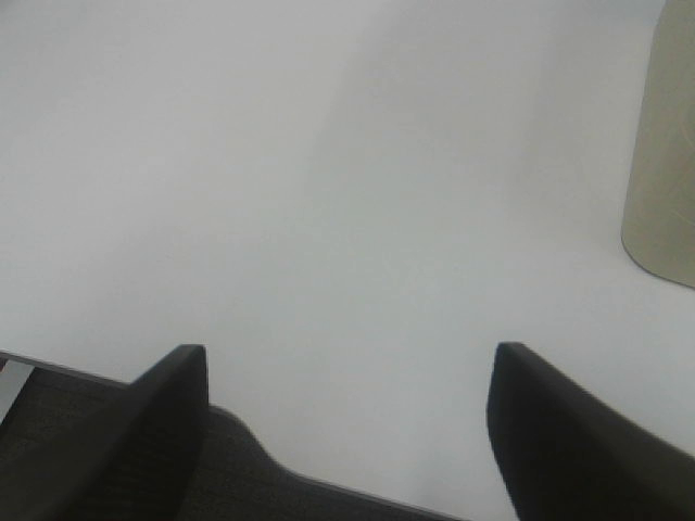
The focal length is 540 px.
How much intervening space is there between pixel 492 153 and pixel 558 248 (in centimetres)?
9.3

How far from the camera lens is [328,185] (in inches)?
16.31

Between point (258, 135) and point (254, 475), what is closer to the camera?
point (254, 475)

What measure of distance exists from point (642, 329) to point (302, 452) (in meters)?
0.228

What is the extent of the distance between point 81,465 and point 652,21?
593mm

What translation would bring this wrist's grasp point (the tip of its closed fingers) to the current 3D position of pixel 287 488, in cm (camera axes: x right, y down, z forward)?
(-3.4, 10.6, 18.4)

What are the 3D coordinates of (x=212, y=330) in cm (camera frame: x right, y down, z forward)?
(-8.8, 5.7, 35.2)

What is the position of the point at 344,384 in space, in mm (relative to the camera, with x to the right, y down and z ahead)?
(-2, 88, 334)

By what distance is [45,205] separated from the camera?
0.404m

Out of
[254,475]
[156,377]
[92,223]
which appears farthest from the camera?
[92,223]

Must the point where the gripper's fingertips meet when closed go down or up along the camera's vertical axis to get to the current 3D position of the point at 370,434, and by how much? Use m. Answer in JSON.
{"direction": "down", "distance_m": 0.082}

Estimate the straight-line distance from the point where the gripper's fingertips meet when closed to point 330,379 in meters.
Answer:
0.222

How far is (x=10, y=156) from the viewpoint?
0.428 m

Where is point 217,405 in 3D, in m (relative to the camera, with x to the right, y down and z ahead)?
(-0.078, 0.098, 0.328)

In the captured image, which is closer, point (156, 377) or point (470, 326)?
point (156, 377)

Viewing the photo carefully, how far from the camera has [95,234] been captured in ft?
1.282

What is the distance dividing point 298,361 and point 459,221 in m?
0.155

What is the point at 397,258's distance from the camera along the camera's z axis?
380 millimetres

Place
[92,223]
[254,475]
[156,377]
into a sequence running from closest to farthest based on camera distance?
[156,377]
[254,475]
[92,223]

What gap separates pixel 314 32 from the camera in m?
0.507

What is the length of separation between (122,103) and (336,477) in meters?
0.343

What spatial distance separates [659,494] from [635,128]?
44.3 cm

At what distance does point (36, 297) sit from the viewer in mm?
365

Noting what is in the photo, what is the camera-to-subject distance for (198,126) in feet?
1.459

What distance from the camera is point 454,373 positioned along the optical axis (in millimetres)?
337

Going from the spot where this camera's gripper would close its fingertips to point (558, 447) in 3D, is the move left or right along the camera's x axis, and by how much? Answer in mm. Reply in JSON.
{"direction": "right", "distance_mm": 34}

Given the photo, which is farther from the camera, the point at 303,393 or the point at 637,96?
the point at 637,96
